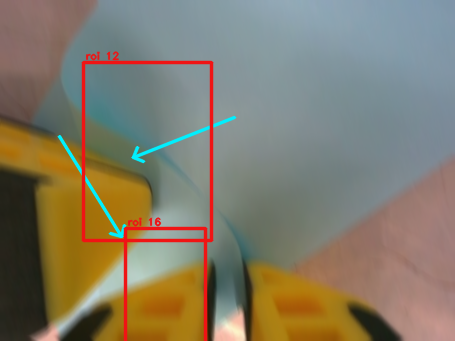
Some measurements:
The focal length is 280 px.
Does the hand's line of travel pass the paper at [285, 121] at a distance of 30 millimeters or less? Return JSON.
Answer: {"answer": false}
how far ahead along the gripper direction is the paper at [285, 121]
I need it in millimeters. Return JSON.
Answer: {"answer_mm": 9}
